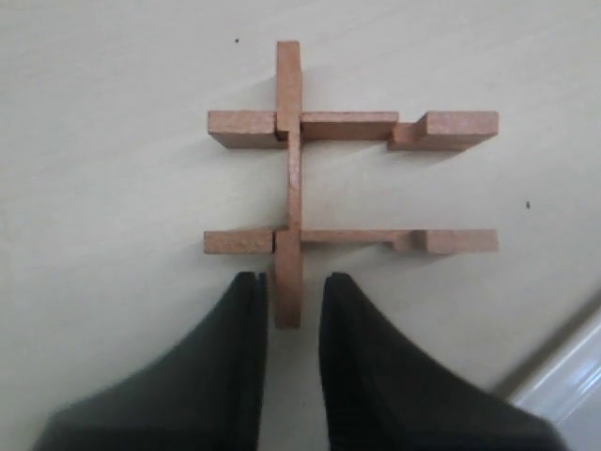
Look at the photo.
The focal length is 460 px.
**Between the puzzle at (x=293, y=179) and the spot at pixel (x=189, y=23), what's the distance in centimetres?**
6.9 cm

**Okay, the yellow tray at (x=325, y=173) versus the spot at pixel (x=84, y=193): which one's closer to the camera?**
no yellow tray visible

